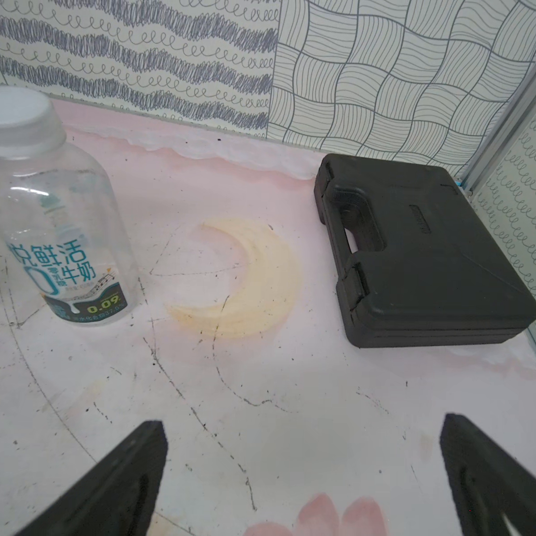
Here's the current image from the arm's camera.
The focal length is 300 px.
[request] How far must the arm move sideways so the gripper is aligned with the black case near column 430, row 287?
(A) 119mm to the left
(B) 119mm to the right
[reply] B
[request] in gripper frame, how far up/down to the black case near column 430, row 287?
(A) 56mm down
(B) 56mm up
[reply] A
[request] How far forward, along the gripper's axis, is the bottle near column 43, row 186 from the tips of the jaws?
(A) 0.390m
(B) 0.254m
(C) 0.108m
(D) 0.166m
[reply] C
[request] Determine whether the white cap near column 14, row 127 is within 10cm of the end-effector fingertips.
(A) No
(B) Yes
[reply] A
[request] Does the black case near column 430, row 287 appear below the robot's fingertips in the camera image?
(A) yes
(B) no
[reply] B
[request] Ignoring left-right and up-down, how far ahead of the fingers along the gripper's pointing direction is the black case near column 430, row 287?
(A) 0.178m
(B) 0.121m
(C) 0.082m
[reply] A
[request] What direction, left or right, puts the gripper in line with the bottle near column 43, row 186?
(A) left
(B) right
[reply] A
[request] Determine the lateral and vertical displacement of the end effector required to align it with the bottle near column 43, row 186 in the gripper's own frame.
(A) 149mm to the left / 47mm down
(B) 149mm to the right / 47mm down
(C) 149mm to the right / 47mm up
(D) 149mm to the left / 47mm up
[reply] D
